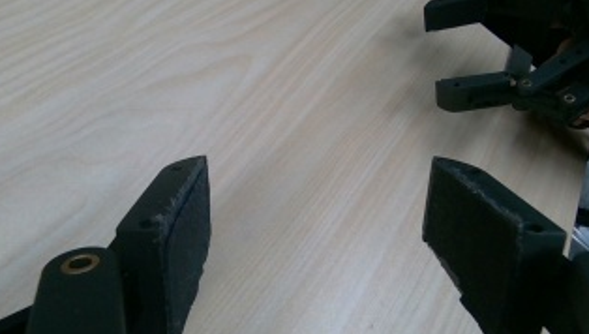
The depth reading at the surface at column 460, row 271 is 8.7 cm.
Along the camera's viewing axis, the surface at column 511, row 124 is 31.4 cm out.
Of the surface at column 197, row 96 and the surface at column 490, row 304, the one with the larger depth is the surface at column 197, row 96.
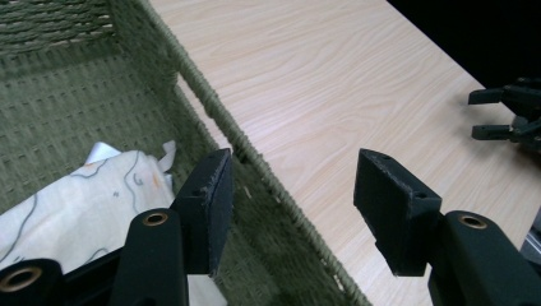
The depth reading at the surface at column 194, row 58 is 33.7 cm.
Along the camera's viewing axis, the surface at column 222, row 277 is 22.4 cm out.
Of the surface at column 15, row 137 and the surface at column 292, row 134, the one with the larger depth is the surface at column 292, row 134.
